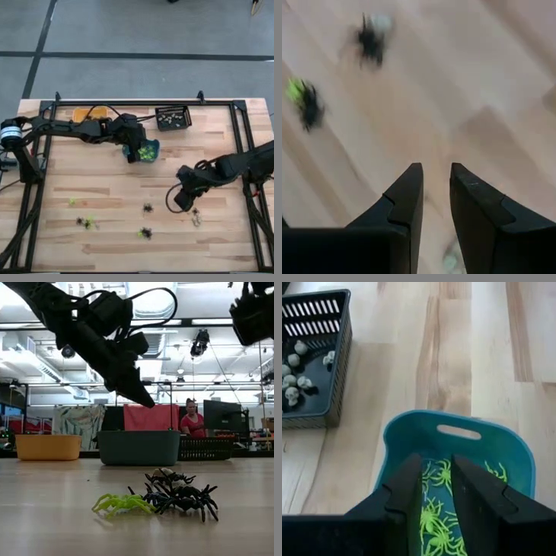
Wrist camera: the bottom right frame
If the end effector should aim straight at the black slotted bin located at (283,358), what in-plane move is needed? No need to be exact. Answer: 7 inches left, 1 inch up
Teleop check — nudging the hand 20 inches forward, would it still be short of the black slotted bin located at (283,358)? Answer: no
If the jaws kept going straight ahead, would they pass within 2 inches of the teal bin located at (454,427)? Answer: yes
